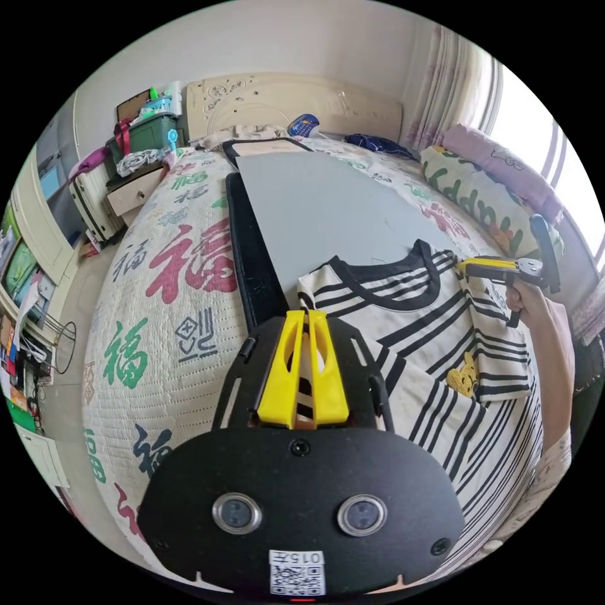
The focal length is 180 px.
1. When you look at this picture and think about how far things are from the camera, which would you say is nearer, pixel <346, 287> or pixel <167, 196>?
pixel <346, 287>
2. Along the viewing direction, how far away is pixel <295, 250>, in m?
0.269 m
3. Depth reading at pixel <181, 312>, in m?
0.213 m
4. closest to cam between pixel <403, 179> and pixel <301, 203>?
pixel <301, 203>
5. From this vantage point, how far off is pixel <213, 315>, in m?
0.212 m
